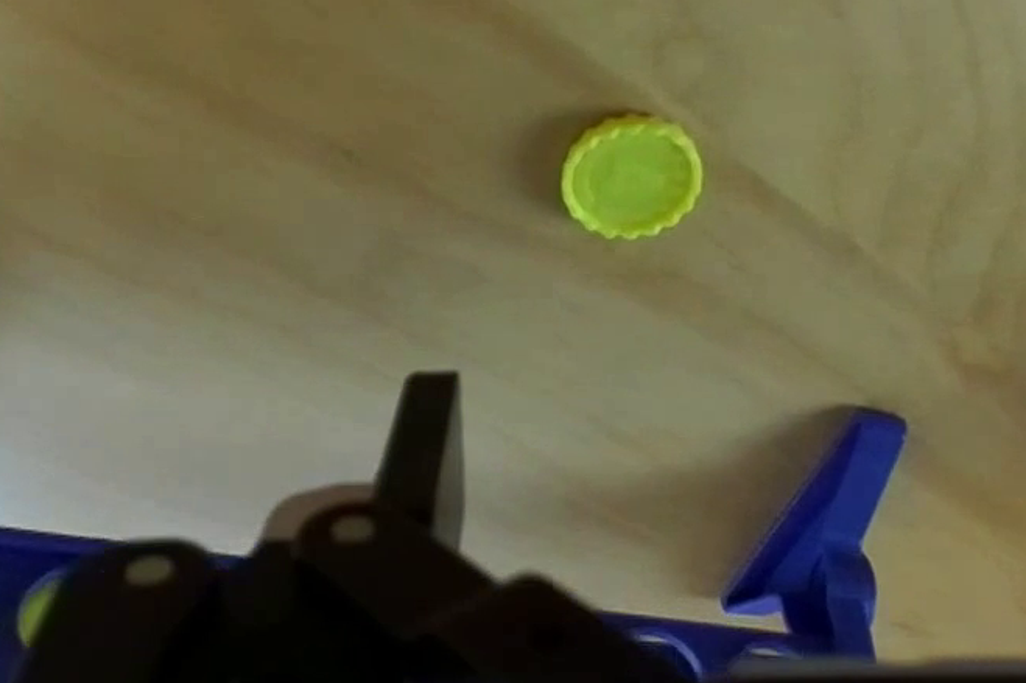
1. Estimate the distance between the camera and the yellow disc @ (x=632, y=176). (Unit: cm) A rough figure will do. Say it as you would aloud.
Twenty-six centimetres.
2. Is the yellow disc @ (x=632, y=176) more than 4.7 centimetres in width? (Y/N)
N.
